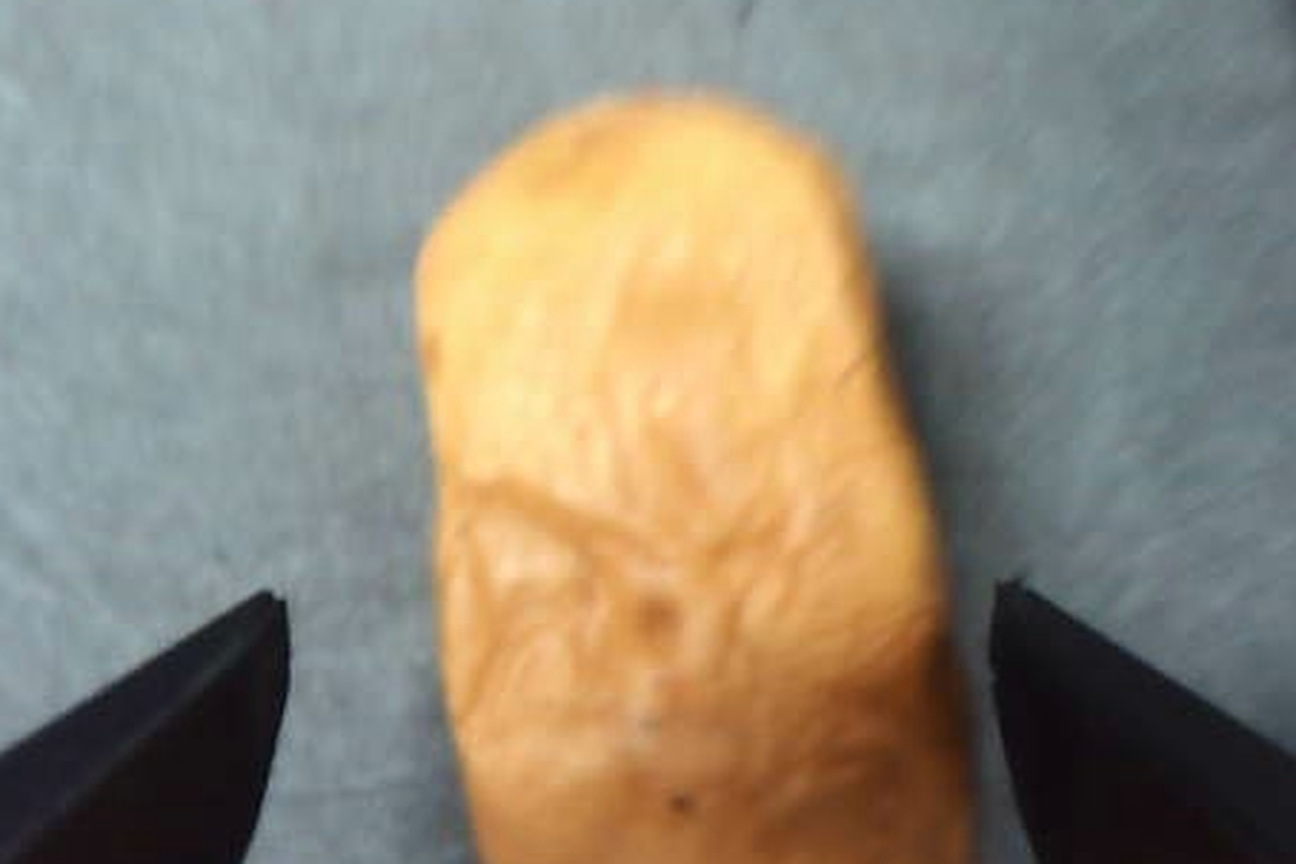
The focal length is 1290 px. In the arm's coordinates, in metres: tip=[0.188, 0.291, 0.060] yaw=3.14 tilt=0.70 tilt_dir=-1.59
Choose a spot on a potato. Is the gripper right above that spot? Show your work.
Potato: pixel (702, 670)
Going straight down, the gripper lands at: (649, 631)
Offset right in the image ≈ 0.004 m
Offset up in the image ≈ -0.004 m
Image right, in the arm's axes = (cos(yaw), sin(yaw)) = (cos(3.14), sin(3.14)) = (-1.000, 0.002)
Image up, in the arm's axes = (-sin(yaw), cos(yaw)) = (-0.002, -1.000)
Move = offset right · image right + offset up · image up = 0.004 · (-1.000, 0.002) + (-0.004) · (-0.002, -1.000) = (-0.004, 0.004) m
Goal = tip + move = (0.188, 0.291) + (-0.004, 0.004) = (0.184, 0.295) m
Distance to move = √((-0.004)² + 0.004²) = 0.006 m
Lined up (within 0.02 m)? 0.006 < 0.02, so yes
